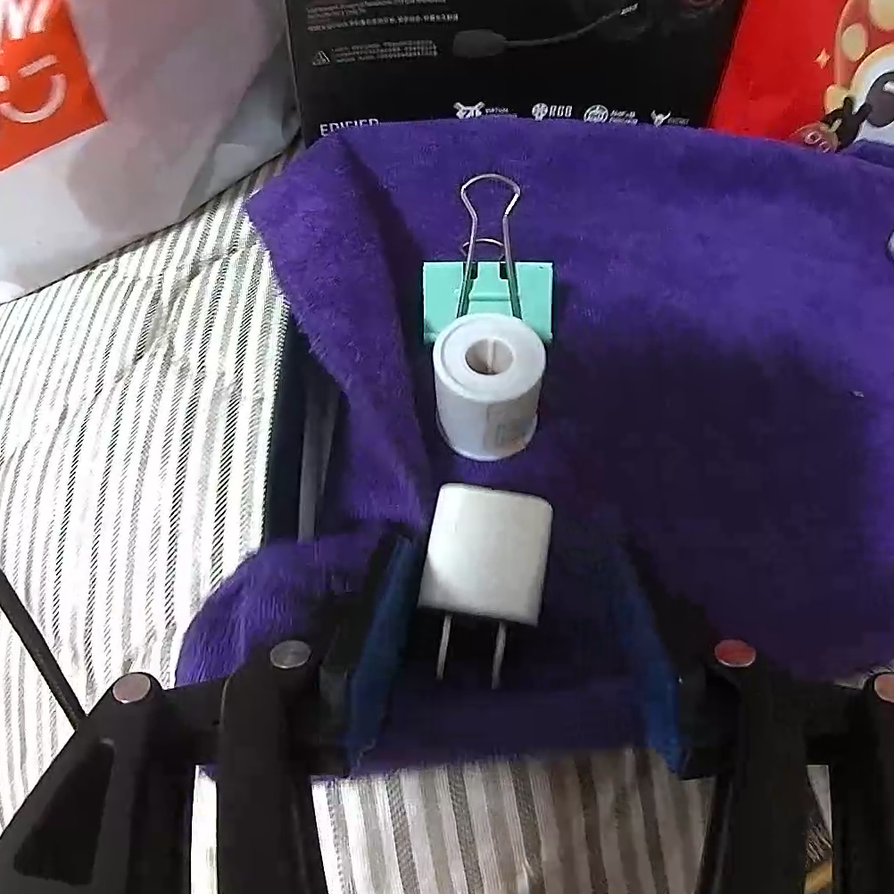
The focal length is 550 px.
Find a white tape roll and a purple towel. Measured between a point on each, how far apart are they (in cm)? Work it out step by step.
White tape roll: pixel (487, 360), depth ≈ 14.3 cm
Purple towel: pixel (755, 400), depth ≈ 17.3 cm
Offset in the image plane ≈ 9.0 cm
Depth offset = 17.3 - 14.3 = 3.0 cm
Total distance = √(offset in the image plane² + depth offset²) = √(9.0² + 3.0²) = 9.5 cm
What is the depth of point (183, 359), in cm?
17.4
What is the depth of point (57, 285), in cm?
18.8
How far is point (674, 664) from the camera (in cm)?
7.5
